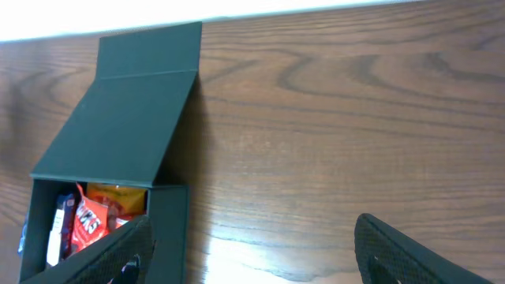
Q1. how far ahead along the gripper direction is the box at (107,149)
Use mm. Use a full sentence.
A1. Counting only the direction the gripper points, the box at (107,149) is ahead of the jaw tips by 223 mm.

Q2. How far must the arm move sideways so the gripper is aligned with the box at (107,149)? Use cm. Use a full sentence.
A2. The lateral move that lines the hand up with the box at (107,149) is 18.6 cm left.

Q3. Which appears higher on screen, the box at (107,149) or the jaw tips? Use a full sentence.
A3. In the picture, the box at (107,149) appears higher than the jaw tips.

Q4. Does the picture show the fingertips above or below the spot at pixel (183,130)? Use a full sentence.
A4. The fingertips appear below the spot at pixel (183,130) in the picture.

